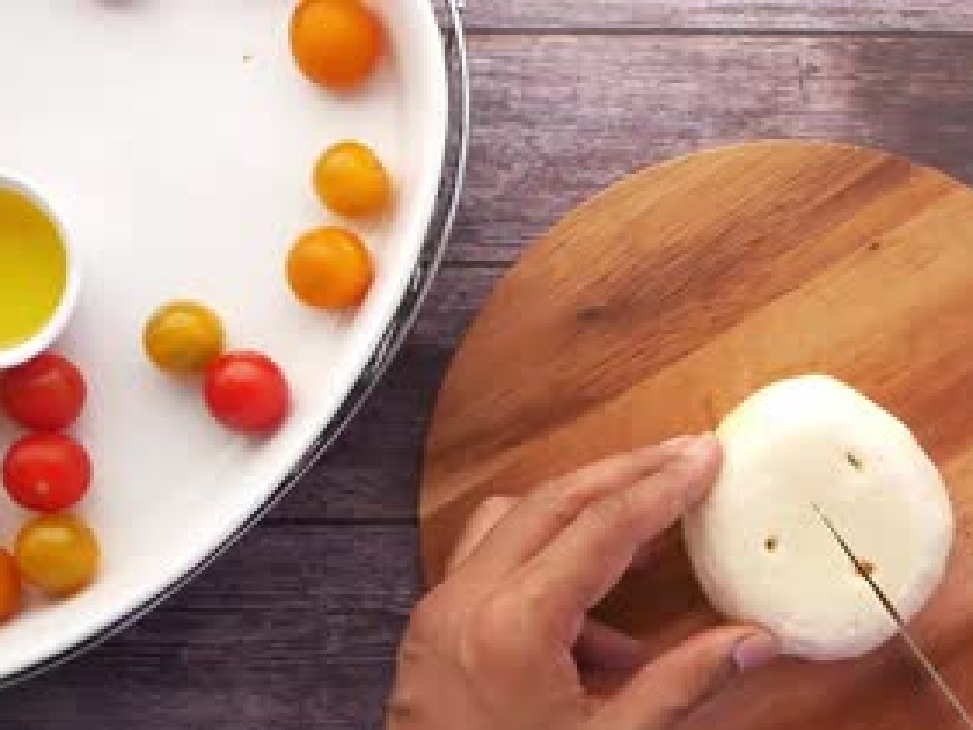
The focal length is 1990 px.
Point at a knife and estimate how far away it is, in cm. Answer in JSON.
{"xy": [929, 665], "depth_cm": 65.9}
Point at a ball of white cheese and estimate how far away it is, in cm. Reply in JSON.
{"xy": [790, 533], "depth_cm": 64.4}
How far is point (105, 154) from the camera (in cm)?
65.6
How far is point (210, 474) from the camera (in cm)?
66.1
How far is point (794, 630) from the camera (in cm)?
64.5
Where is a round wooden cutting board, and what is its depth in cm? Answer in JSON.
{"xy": [894, 338], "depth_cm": 67.2}
